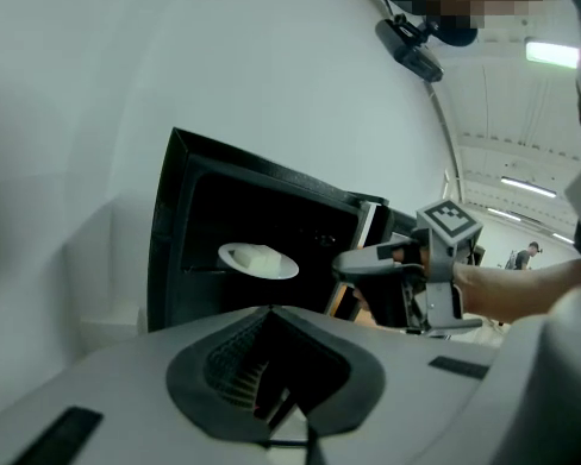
distance from the point at (325, 137) to the plate at (285, 269) is roughly 78 cm
Compared with the plate at (285, 269), the point at (325, 137) is farther from the lens by 52 cm.
The point at (324, 81) has a depth from the camera of 74 cm.
The camera is separated from the point at (356, 240) by 37 cm.
From the look of it, the point at (127, 297) is 56 cm from the camera.
